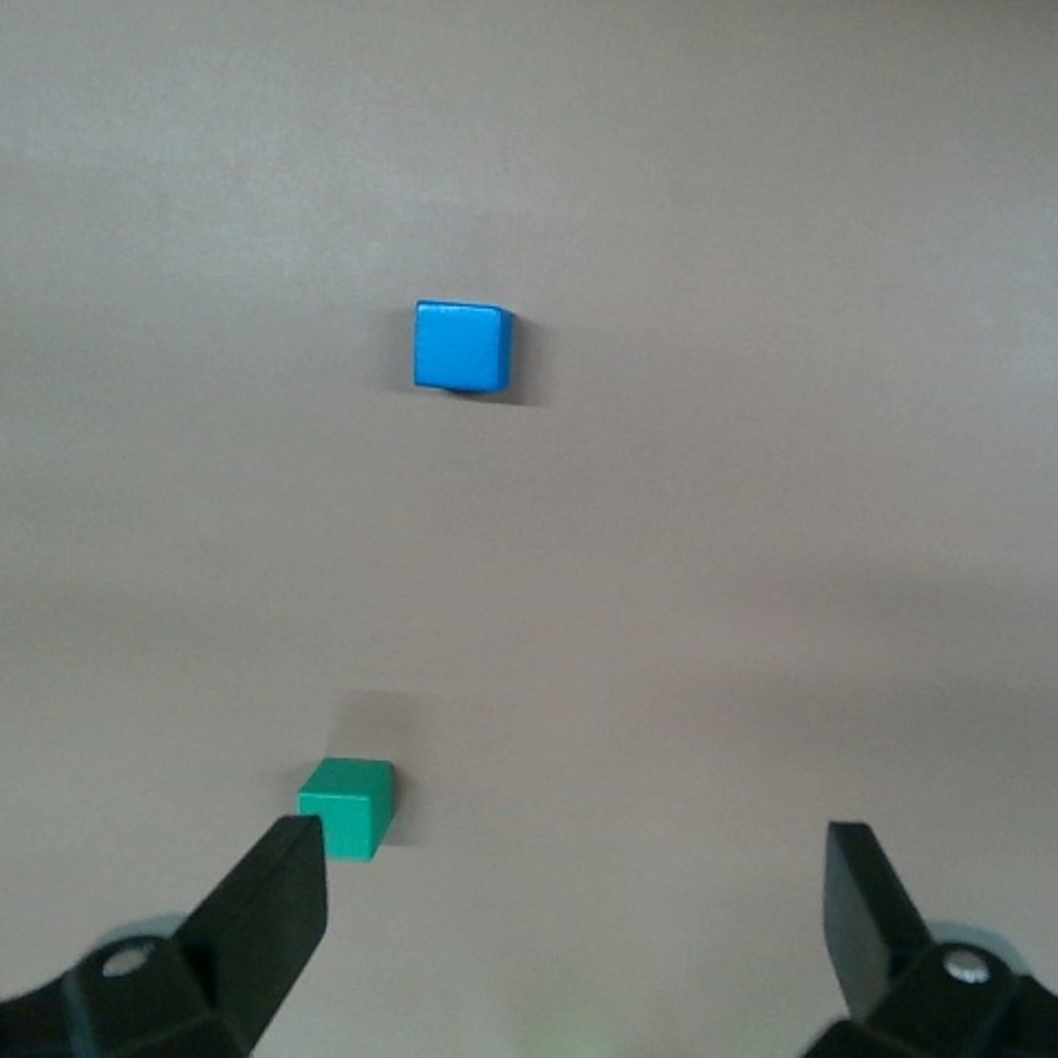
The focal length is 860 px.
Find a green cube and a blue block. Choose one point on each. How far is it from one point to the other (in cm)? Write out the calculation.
Green cube: pixel (349, 792), depth ≈ 56.3 cm
Blue block: pixel (461, 340), depth ≈ 49.8 cm
Offset across the image ≈ 29.8 cm
Depth offset = 56.3 − 49.8 = 6.5 cm
Straight-line distance = √(offset across the image² + depth offset²) = √(29.8² + 6.5²) = 30.5 cm
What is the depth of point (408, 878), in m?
0.63
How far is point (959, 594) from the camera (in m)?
0.58
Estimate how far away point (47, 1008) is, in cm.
10.2
